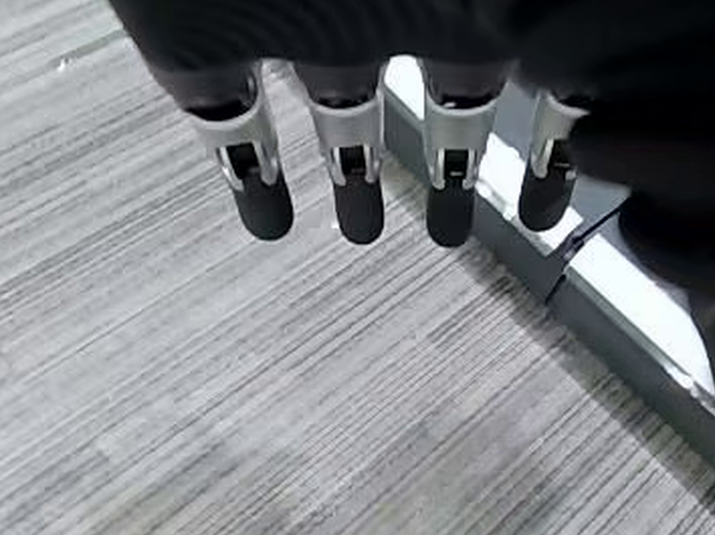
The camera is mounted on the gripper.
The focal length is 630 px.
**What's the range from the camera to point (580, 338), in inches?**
Roughly 26.2 in.

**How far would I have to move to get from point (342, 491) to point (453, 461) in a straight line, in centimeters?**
They're about 11.4 cm apart.

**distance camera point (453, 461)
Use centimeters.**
Depth: 60.0 cm.

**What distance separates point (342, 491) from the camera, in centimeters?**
Looks like 58.8 cm.

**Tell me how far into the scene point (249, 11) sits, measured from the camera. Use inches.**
Around 3.1 in.

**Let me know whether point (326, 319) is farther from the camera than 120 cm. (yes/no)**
No

